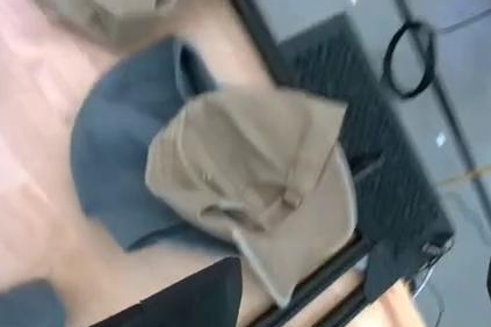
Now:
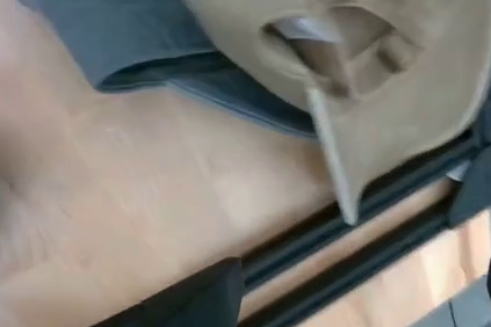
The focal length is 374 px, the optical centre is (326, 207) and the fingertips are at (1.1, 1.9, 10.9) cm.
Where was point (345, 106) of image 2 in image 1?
[264, 235]
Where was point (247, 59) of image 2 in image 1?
[200, 223]
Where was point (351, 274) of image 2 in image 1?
out of view
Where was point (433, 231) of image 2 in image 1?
[358, 305]
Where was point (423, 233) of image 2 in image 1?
[351, 309]
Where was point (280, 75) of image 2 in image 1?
[216, 229]
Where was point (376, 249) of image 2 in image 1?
out of view
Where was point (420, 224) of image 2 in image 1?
[346, 303]
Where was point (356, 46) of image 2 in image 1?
[268, 202]
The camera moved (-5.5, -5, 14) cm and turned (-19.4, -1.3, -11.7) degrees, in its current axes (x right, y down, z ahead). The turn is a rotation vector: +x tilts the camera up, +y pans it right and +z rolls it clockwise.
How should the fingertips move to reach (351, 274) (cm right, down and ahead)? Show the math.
Same point in image 1: out of view, so can't triangulate
Depth ~ 30.2 cm
Right of the camera = (x - centre x) * depth / focal length = (351 - 326) * 30.2 / 374 = 2.0 cm
Down from the camera = (y - centre y) * depth / focal length = (274 - 207) * 30.2 / 374 = 5.4 cm
From the fingertips = (right, down, depth) - fingertips = (2.0, 5.4, 30.2) - (1.1, 1.9, 10.9) = (0.9, 3.5, 19.3) cm
Between the fingers? no
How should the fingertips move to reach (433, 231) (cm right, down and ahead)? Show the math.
Same point in image 1: (358, 305)
Lens distortion: small
With the camera's turn undone = (358, 305) rotated by (19.4, 1.3, 11.7) degrees = (358, 182)
Shift in x = 358 - 433 = -75 px
Pixels from centre = 358 - 326 = 32 px
Depth = (focal length * move right - pixels from centre * move ahead) / shift = (374 * (-5.5) - 32 * 14) / (-75) = (-2057 - 448) / (-75) = -2505 / (-75) = 33.4 cm
Right of the camera = (x - centre x) * depth / focal length = (433 - 326) * 33.4 / 374 = 9.6 cm
Down from the camera = (y - centre y) * depth / focal length = (231 - 207) * 33.4 / 374 = 2.1 cm
From the fingertips = (right, down, depth) - fingertips = (9.6, 2.1, 33.4) - (1.1, 1.9, 10.9) = (8.5, 0.2, 22.5) cm
Between the fingers? no
